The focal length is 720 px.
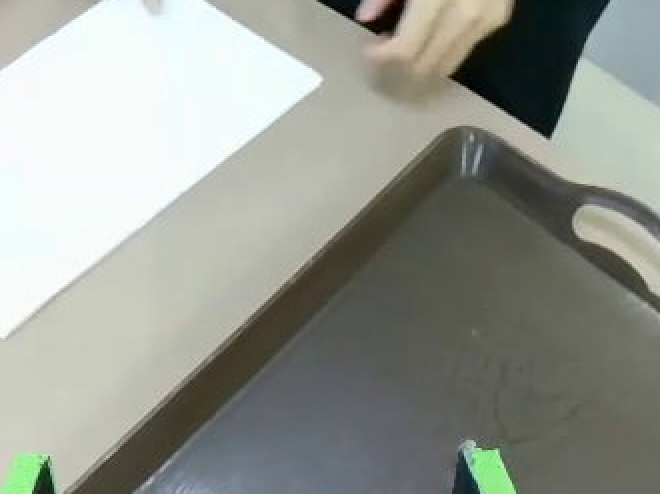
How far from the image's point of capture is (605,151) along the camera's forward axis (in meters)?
1.586

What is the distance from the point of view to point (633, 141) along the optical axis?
1.601m

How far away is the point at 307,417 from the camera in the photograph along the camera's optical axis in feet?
1.311

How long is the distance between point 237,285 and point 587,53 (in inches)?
61.79

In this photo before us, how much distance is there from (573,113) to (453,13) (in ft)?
4.235

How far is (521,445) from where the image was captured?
38.9 cm

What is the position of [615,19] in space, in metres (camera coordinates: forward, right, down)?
(1.820, 0.794, -0.618)

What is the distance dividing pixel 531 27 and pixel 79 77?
46.7 centimetres

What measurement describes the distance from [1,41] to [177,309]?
32.0 centimetres

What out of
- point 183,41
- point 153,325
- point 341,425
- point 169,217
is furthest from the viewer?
point 183,41

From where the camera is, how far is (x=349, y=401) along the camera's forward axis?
15.91 inches

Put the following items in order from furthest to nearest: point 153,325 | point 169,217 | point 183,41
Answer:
point 183,41, point 169,217, point 153,325

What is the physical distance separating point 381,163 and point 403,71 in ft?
0.301

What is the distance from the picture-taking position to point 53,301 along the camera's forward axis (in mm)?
442

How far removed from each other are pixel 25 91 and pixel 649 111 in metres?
1.528

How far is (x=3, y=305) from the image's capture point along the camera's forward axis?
0.441 metres

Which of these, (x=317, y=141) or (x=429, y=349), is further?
(x=317, y=141)

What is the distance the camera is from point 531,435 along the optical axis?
15.42 inches

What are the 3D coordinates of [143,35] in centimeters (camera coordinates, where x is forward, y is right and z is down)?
(56.6, -15.2, -17.6)

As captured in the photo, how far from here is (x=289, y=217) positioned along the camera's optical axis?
473mm

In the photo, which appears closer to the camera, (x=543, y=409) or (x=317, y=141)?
(x=543, y=409)

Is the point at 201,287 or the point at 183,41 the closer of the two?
the point at 201,287

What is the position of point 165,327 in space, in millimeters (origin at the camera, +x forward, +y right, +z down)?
(434, -101, 49)
